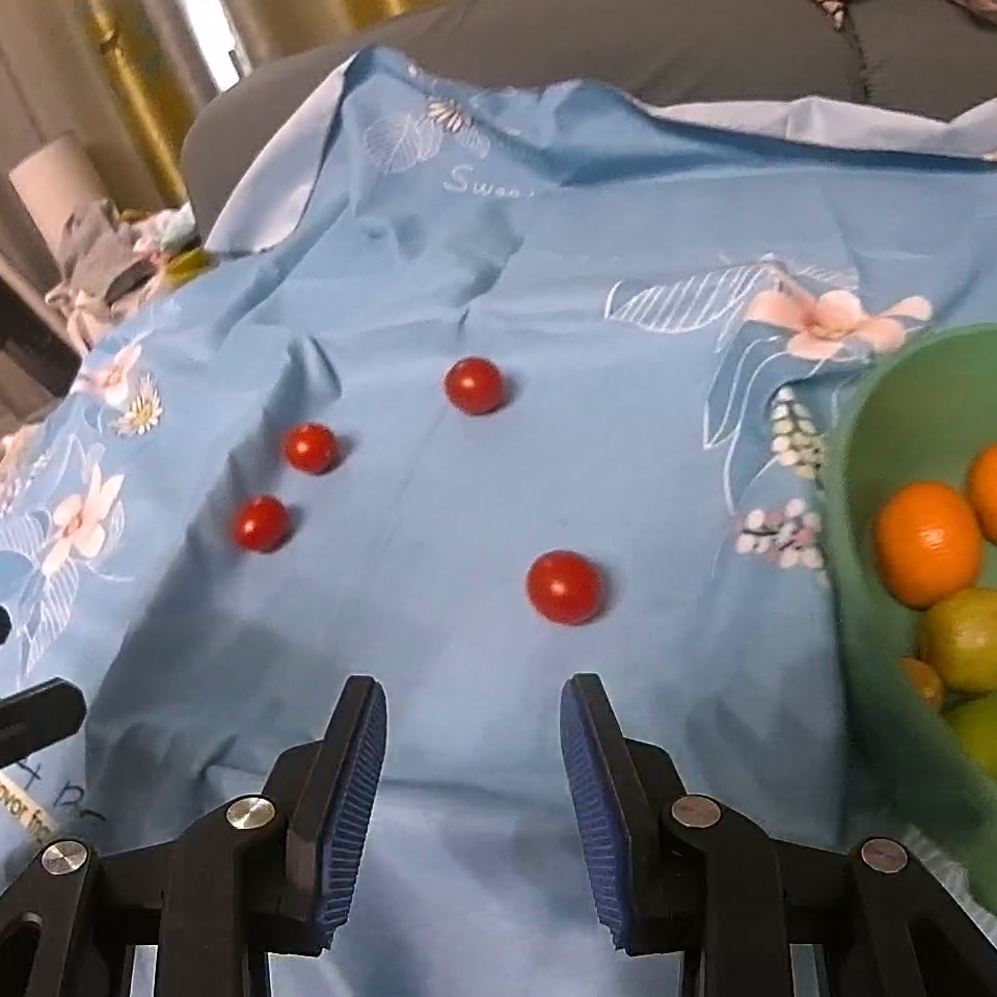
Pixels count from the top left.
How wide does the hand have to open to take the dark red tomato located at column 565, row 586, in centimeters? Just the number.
2.8

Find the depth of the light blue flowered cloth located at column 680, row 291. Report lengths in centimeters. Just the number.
31.6

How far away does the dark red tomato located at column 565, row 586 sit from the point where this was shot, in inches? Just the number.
9.0

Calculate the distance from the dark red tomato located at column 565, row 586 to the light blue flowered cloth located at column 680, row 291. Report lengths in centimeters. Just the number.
18.9

